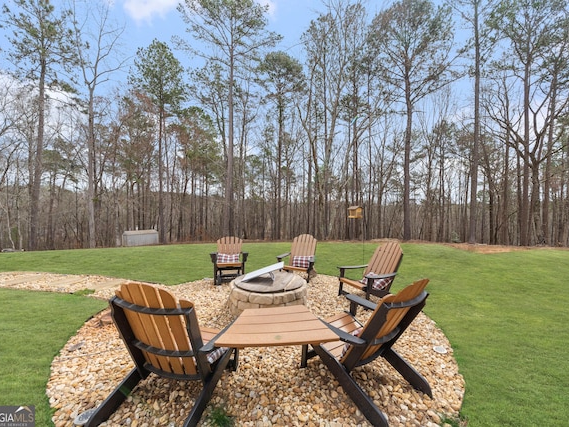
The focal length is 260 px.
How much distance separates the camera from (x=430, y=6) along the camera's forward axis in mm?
9357

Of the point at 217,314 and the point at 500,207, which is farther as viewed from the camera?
the point at 500,207

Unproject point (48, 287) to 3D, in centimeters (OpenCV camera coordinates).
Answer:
(-393, 123, 443)

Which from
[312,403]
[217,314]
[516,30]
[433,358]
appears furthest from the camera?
[516,30]

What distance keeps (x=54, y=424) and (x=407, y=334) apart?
299cm

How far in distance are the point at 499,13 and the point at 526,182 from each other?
20.7 ft

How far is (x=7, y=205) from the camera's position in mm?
12502

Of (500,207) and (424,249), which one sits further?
(500,207)

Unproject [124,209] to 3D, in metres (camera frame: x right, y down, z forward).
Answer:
(-10.53, -0.26, 17.39)

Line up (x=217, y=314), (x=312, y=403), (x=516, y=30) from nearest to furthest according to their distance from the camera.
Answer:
(x=312, y=403)
(x=217, y=314)
(x=516, y=30)

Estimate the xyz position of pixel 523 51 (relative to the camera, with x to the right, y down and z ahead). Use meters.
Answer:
(9.25, -6.27, 9.80)

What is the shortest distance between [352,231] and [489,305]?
1175 cm

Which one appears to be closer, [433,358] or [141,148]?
[433,358]

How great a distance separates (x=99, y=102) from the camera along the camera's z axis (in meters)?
11.4

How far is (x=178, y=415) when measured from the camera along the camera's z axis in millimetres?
1620

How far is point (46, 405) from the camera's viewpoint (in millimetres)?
1714

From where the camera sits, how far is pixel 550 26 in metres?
9.18

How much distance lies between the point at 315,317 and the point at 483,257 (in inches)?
267

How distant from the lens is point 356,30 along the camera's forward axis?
10.3 metres

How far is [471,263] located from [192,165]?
1527 cm

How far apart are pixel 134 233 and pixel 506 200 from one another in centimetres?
1804

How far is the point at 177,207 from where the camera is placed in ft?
62.6

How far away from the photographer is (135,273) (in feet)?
18.2
